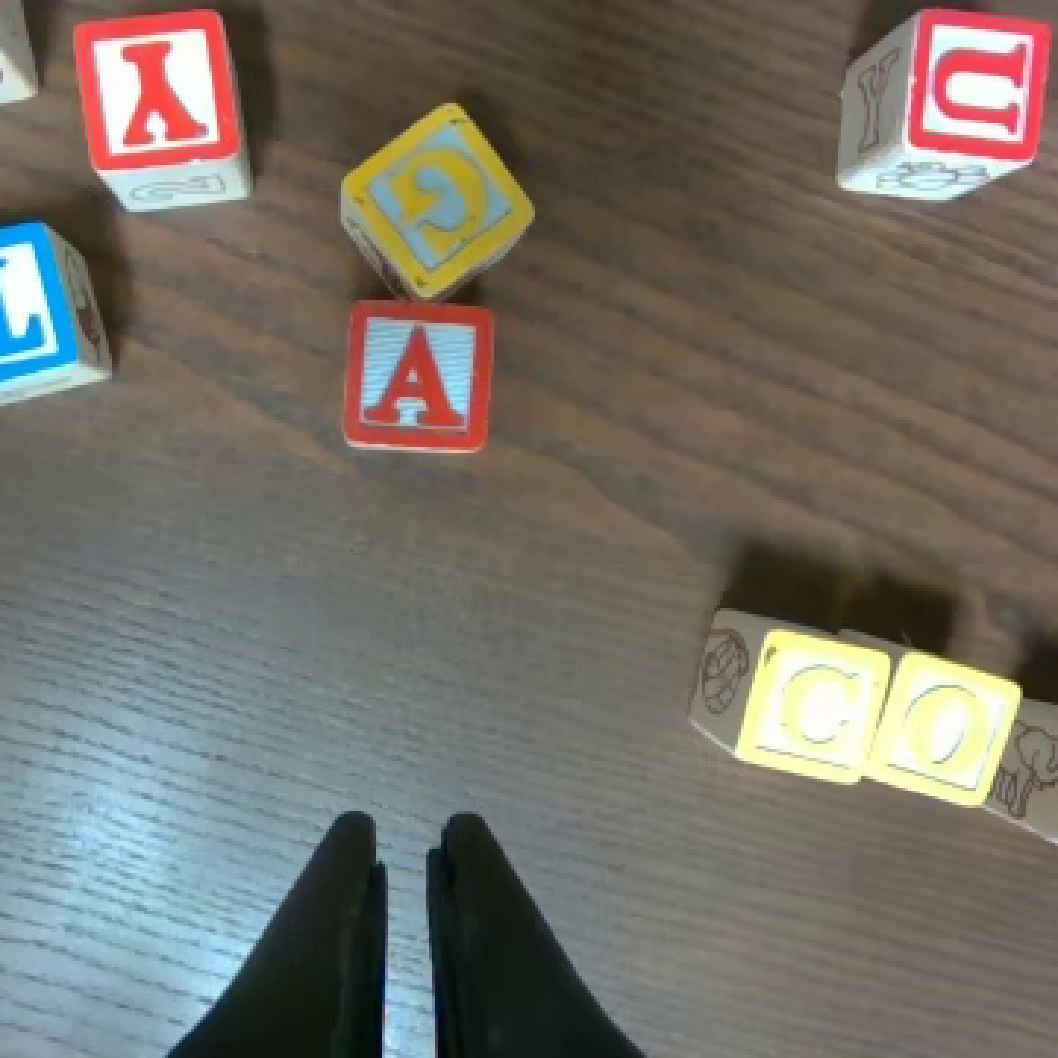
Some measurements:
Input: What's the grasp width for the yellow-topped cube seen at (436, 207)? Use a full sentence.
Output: A gripper closing on the yellow-topped cube seen at (436, 207) needs an opening of about 3.3 centimeters.
